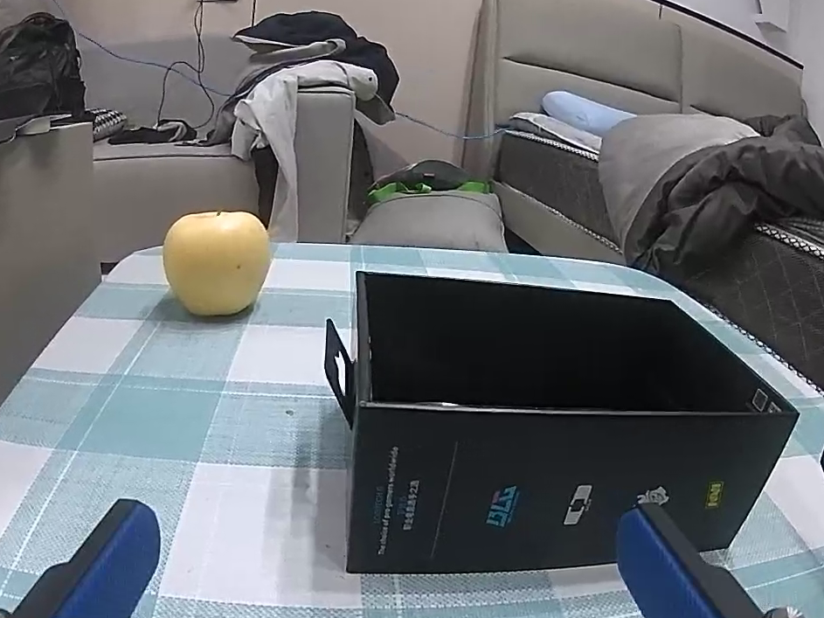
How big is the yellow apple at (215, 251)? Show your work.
Real size: about 6.8 cm
Endpoints: (214, 212), (219, 315)
Size in the image = sqrt((219 - 214)^2 + (315 - 212)^2) = 103 px
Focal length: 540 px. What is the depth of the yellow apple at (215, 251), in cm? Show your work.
Depth = focal length * real size / size in the image = 540 * 6.8 / 103 = 35.7 cm
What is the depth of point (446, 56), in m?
1.801
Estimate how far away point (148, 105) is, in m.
1.562
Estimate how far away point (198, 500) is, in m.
0.206
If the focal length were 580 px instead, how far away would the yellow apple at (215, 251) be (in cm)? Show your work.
Depth = focal length * real size / size in the image = 580 * 6.8 / 103 = 38.3 cm
